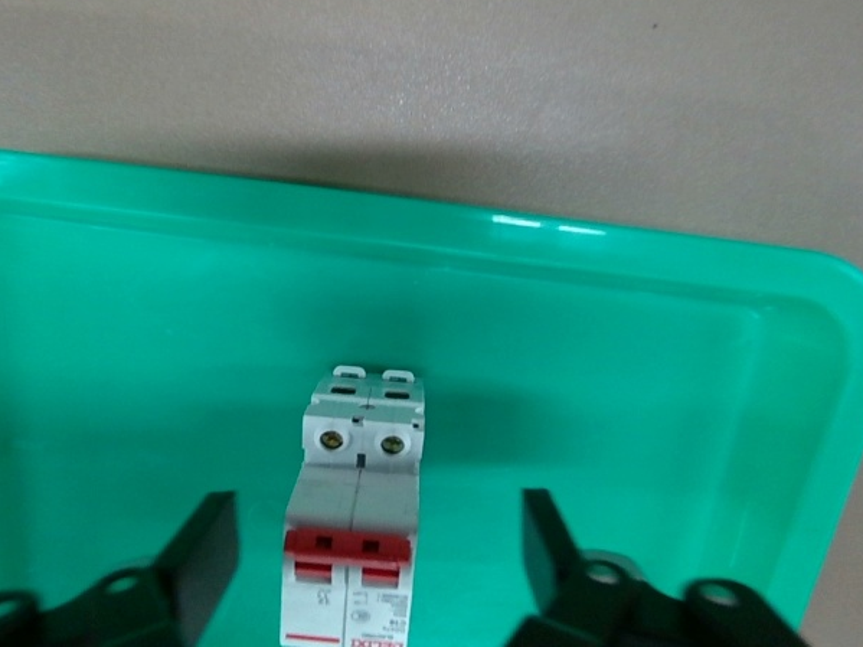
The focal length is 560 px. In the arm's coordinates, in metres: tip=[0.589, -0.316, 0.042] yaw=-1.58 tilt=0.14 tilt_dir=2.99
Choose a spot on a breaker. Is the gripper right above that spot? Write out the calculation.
Breaker: pixel (352, 510)
Going straight down, the gripper lands at: (378, 506)
Gap right in the image ≈ -0.006 m
Gap up in the image ≈ 0.007 m
Image right, in the arm's axes = (cos(yaw), sin(yaw)) = (cos(-1.58), sin(-1.58)) = (-0.009, -1.000)
Image up, in the arm's axes = (-sin(yaw), cos(yaw)) = (1.000, -0.009)
Move = gap right × image right + gap up × image up = -0.006 × (-0.009, -1.000) + 0.007 × (1.000, -0.009) = (0.007, 0.006) m
Target = tip + move = (0.589, -0.316) + (0.007, 0.006) = (0.596, -0.310) m
Length of the move = √(0.007² + 0.006²) = 0.009 m
Lined up (within 0.02 m)? 0.009 < 0.02, so yes
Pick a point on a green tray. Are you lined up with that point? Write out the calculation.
Green tray: pixel (150, 319)
Going straight down, the gripper lands at: (378, 506)
Gap right in the image ≈ -0.084 m
Gap up in the image ≈ 0.044 m
Image right, in the arm's axes = (cos(yaw), sin(yaw)) = (cos(-1.58), sin(-1.58)) = (-0.009, -1.000)
Image up, in the arm's axes = (-sin(yaw), cos(yaw)) = (1.000, -0.009)
Move = gap right × image right + gap up × image up = -0.084 × (-0.009, -1.000) + 0.044 × (1.000, -0.009) = (0.045, 0.084) m
Target = tip + move = (0.589, -0.316) + (0.045, 0.084) = (0.634, -0.232) m
Length of the move = √(0.045² + 0.084²) = 0.095 m
Lined up (within 0.02 m)? 0.095 ≥ 0.02, so no
